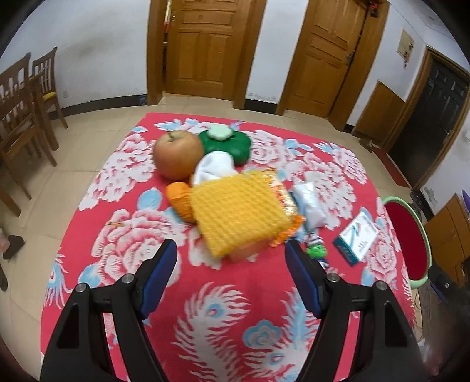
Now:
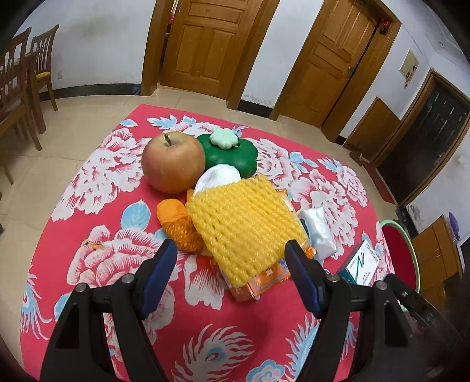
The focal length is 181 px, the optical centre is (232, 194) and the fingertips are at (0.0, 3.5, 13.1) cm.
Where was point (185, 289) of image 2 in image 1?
[189, 253]
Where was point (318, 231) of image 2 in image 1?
[307, 202]
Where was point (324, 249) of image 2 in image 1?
[314, 217]
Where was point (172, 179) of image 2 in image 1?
[177, 167]
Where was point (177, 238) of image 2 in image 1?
[183, 210]
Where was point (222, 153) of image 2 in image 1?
[218, 144]
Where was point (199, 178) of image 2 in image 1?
[198, 164]
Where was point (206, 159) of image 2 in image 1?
[206, 150]
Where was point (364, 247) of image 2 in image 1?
[360, 218]
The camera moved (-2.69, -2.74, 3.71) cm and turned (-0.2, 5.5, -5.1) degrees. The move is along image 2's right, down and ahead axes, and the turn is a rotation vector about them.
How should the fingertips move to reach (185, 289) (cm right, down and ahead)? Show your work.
Same point in image 1: (189, 253)
Lens distortion: too large to triangulate
Depth by eye: about 14.1 cm
Right of the camera: about -4.2 cm
Down from the camera: about 8.5 cm
From the fingertips = (right, down, depth) - fingertips = (-4.2, 8.5, 14.1) - (0.0, 3.5, 13.1) = (-4.2, 5.0, 1.0) cm
Between the fingers? no
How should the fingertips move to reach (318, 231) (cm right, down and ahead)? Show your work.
Same point in image 1: (307, 202)
Lens distortion: too large to triangulate
Depth by eye: about 19.8 cm
Right of the camera: about 10.4 cm
Down from the camera: about 4.5 cm
From the fingertips = (right, down, depth) - fingertips = (10.4, 4.5, 19.8) - (0.0, 3.5, 13.1) = (10.4, 1.0, 6.7) cm
Between the fingers? no
